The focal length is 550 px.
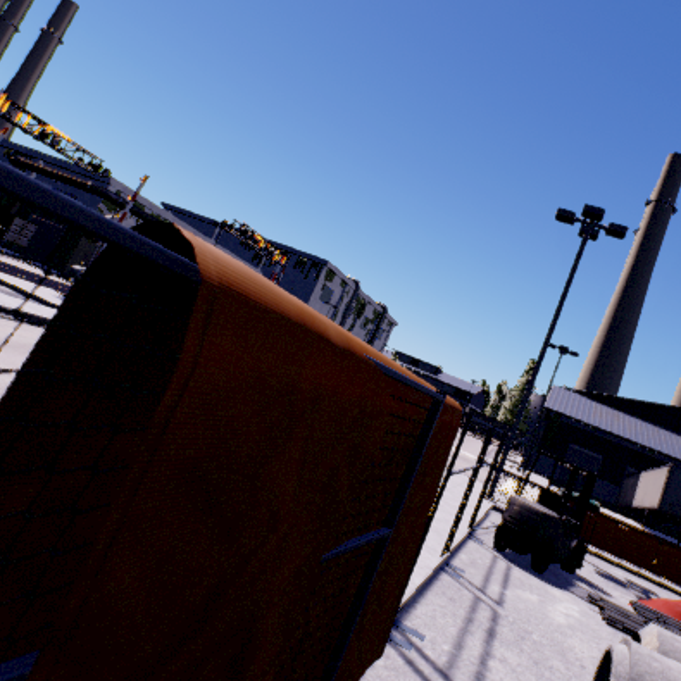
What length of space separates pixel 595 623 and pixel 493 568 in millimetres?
1814

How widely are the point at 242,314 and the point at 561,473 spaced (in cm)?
5201

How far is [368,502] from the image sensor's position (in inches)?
89.8

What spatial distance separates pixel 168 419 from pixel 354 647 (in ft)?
9.79

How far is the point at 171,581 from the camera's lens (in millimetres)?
1023

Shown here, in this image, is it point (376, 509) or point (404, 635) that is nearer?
point (376, 509)

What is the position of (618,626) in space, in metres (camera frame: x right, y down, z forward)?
(4.58, 4.71, 8.82)

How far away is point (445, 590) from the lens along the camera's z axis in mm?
7562

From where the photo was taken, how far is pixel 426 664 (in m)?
5.26

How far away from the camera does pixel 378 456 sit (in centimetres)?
214

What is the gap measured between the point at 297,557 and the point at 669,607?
1226 cm

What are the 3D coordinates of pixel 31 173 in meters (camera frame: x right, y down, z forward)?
(-31.97, -17.75, 62.44)

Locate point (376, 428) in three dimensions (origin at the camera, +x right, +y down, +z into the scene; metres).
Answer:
(0.14, 0.31, 1.95)

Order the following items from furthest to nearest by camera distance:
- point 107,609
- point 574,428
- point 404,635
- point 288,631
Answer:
point 574,428
point 404,635
point 288,631
point 107,609

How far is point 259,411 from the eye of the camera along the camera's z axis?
1.07 metres

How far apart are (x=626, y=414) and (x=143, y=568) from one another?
51.9m

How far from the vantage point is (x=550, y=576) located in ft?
35.5

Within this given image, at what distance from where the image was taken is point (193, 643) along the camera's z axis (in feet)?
4.00

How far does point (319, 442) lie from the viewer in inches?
57.2

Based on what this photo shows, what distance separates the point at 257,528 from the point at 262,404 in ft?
1.22

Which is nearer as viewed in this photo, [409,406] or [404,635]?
[409,406]

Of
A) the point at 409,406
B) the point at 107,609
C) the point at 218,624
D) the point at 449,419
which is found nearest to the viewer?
the point at 107,609

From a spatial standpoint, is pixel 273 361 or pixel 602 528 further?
pixel 602 528
